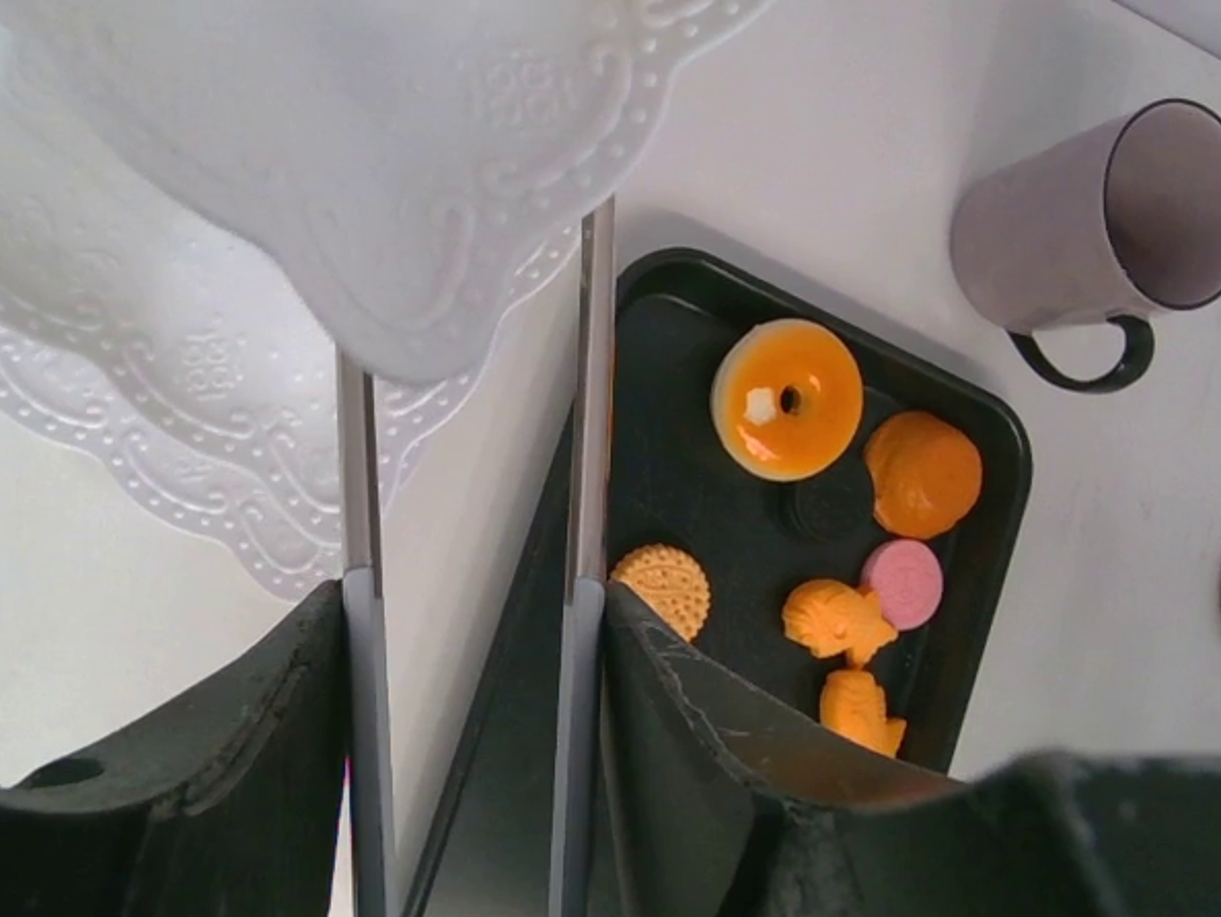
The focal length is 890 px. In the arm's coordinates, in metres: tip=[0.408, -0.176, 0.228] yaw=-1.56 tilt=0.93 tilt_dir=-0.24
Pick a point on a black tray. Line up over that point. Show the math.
Black tray: pixel (689, 502)
Where the gripper would land: (316, 547)
Error right in the image ≈ 0.169 m
Error up in the image ≈ 0.016 m
Image right, in the arm's axes = (cos(yaw), sin(yaw)) = (cos(-1.56), sin(-1.56)) = (0.011, -1.000)
Image up, in the arm's axes = (-sin(yaw), cos(yaw)) = (1.000, 0.011)
Move = error right × image right + error up × image up = 0.169 × (0.011, -1.000) + 0.016 × (1.000, 0.011) = (0.018, -0.169) m
Target = tip + move = (0.408, -0.176) + (0.018, -0.169) = (0.426, -0.345) m
Length of the move = √(0.018² + (-0.169)²) = 0.170 m
Lined up already (within 0.02 m)? 0.170 ≥ 0.02, so no
